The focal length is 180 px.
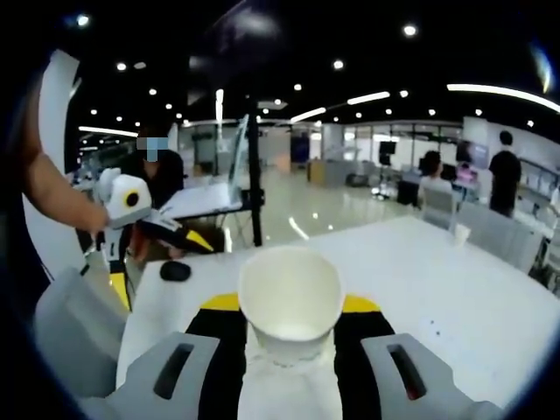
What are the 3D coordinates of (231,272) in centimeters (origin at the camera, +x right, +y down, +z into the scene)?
(-14.5, 15.2, 44.4)

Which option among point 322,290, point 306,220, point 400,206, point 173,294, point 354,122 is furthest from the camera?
point 354,122

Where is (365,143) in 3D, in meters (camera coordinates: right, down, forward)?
(2.574, -2.344, 5.493)

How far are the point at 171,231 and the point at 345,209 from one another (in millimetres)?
3754

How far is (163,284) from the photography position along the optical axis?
0.362 meters

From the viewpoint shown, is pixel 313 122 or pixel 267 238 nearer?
pixel 267 238

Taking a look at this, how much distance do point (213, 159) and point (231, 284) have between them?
21.098ft

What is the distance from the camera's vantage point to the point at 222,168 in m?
6.108

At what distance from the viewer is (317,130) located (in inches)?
223.76

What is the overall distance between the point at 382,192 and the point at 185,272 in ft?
17.223

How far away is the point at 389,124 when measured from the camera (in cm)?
498.4

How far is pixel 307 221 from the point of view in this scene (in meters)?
3.125

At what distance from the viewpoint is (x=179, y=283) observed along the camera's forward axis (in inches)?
14.89

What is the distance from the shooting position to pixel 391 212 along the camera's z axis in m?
3.543

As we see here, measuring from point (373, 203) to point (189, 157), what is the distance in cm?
599.4

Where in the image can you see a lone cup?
[461, 234]

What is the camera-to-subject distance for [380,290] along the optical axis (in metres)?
0.376

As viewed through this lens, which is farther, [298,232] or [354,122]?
[354,122]
